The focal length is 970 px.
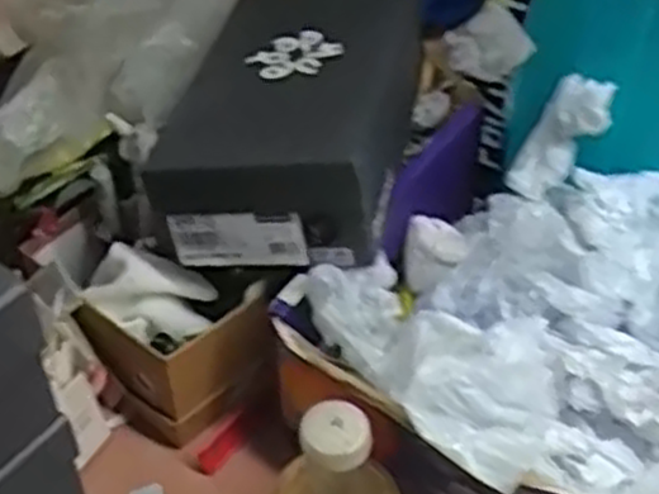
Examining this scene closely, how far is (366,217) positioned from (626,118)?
0.227 metres

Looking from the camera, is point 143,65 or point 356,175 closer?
point 356,175

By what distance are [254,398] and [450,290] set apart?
0.601 feet

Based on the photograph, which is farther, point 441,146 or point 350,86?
point 441,146

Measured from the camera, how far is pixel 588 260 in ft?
2.361

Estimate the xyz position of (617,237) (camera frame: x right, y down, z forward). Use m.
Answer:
(0.210, -0.007, 0.735)

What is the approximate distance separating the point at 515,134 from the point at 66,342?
0.405 meters

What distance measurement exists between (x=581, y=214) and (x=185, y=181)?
0.294m

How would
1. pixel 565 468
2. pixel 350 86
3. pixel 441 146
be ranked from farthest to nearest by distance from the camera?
pixel 441 146, pixel 350 86, pixel 565 468

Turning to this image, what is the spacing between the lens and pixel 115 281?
2.454ft

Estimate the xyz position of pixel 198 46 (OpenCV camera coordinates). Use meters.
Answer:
(-0.111, -0.170, 0.817)

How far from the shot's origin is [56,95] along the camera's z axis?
0.850 m

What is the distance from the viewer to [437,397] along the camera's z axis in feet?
1.954

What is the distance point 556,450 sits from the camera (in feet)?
2.072

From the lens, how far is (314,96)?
0.735 metres

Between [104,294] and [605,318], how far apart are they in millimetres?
372

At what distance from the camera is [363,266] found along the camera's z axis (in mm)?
705

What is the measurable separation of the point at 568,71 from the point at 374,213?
20.4 centimetres

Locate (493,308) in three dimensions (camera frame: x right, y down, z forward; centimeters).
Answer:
(11.8, 4.5, 72.0)

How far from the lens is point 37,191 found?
2.712 ft

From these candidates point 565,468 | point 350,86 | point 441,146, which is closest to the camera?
point 565,468

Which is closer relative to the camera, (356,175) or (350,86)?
(356,175)

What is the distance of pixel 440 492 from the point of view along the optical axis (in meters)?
0.674
